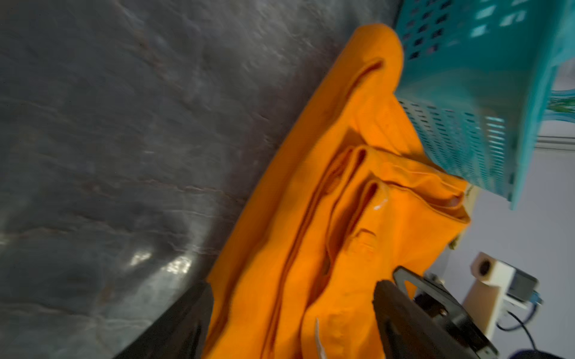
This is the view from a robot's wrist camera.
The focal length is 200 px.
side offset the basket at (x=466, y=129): right by 149 millimeters
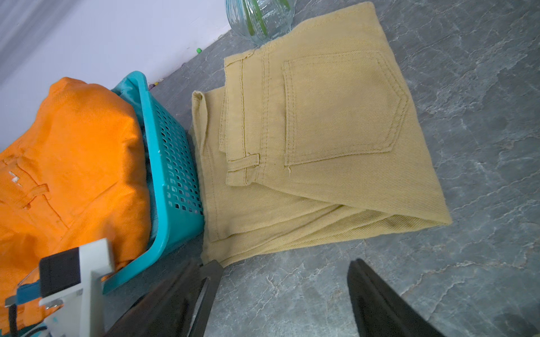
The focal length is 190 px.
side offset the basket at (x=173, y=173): left by 116 millimeters
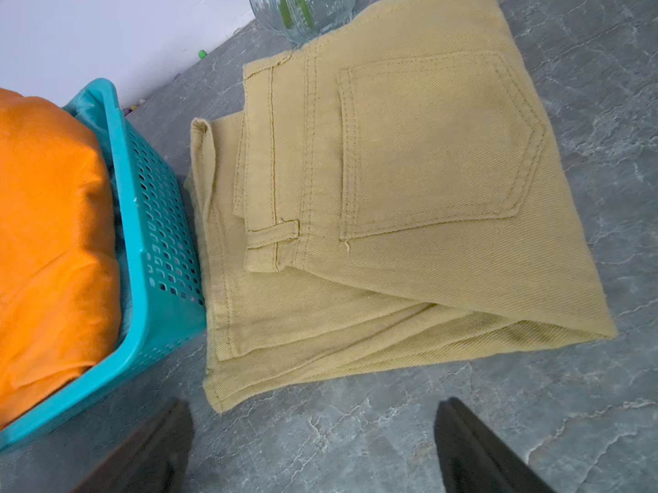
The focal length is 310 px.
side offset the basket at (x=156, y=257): left by 108 millimeters
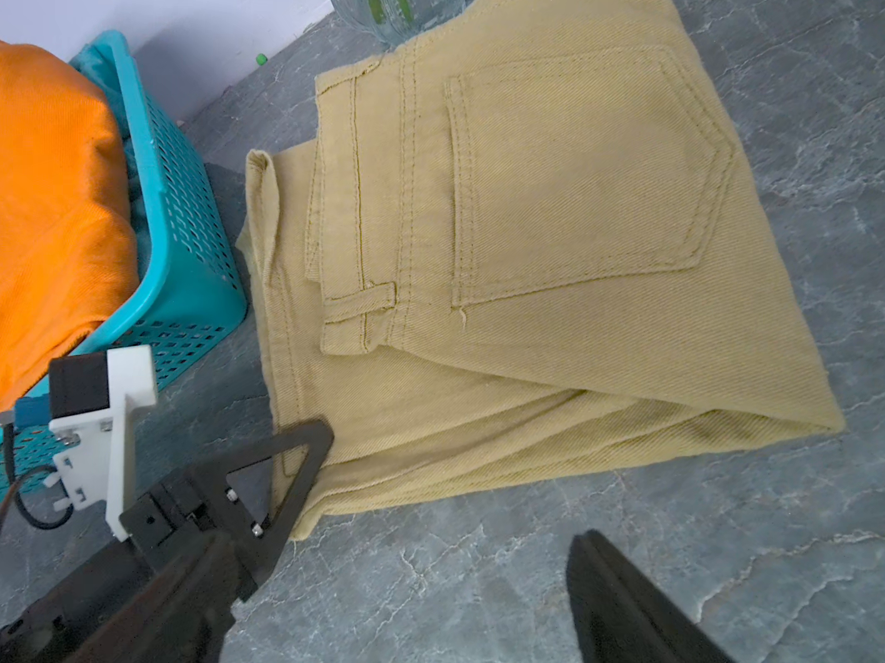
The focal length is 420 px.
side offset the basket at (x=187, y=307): left by 132 millimeters
